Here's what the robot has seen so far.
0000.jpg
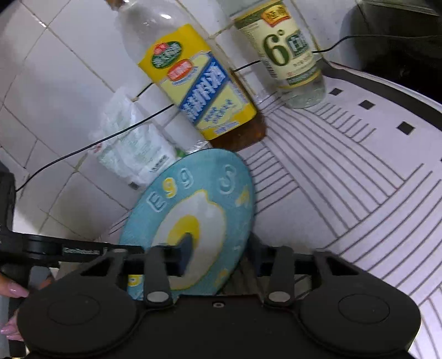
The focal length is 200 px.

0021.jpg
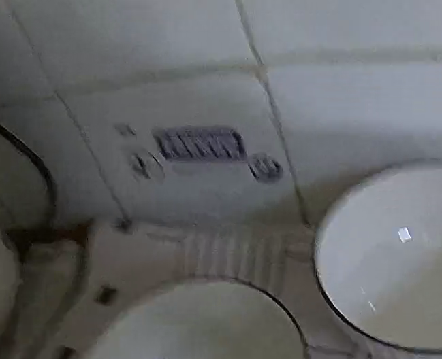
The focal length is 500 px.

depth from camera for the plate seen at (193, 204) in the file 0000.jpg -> Around 21.2 centimetres.
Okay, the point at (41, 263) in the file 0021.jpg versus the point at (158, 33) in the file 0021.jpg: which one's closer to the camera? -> That would be the point at (158, 33) in the file 0021.jpg.
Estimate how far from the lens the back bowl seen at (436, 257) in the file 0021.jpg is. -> It's roughly 26.2 centimetres from the lens.
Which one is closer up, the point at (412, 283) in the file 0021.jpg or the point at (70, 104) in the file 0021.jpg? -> Looks like the point at (412, 283) in the file 0021.jpg.
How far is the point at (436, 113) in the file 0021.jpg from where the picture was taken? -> It's about 25.3 centimetres away.
